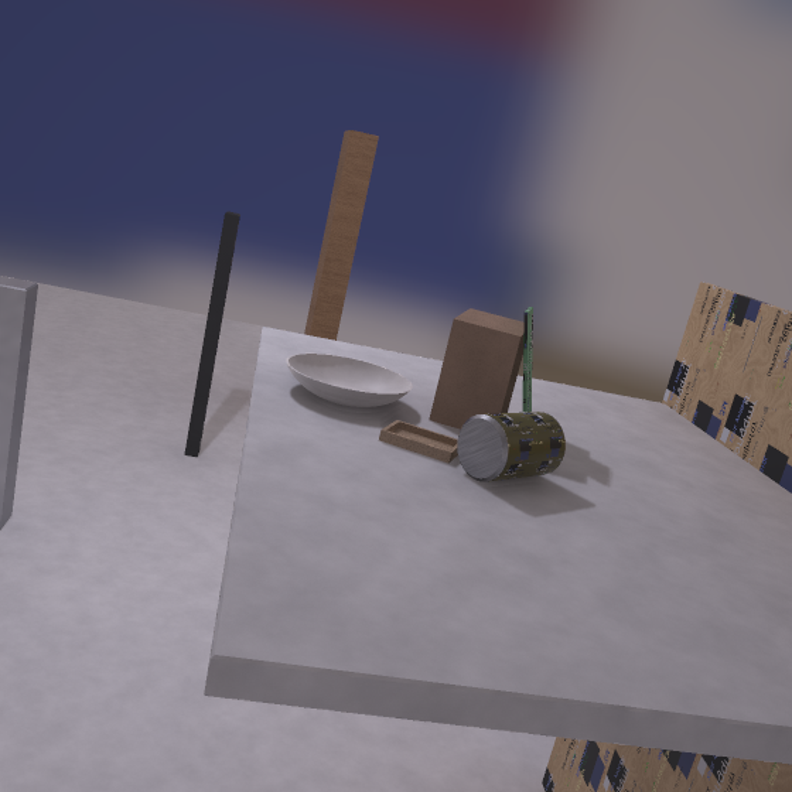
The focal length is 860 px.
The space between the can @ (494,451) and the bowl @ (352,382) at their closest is 146 mm.
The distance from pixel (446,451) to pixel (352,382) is 264 mm.
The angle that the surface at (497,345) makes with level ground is 90 deg.
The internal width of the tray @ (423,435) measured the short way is 49 mm.
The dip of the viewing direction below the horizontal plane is 15 deg.
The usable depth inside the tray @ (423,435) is 9 mm.
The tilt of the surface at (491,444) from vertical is 0 deg.
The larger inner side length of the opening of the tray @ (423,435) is 79 mm.
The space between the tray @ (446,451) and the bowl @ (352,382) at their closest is 41 mm.
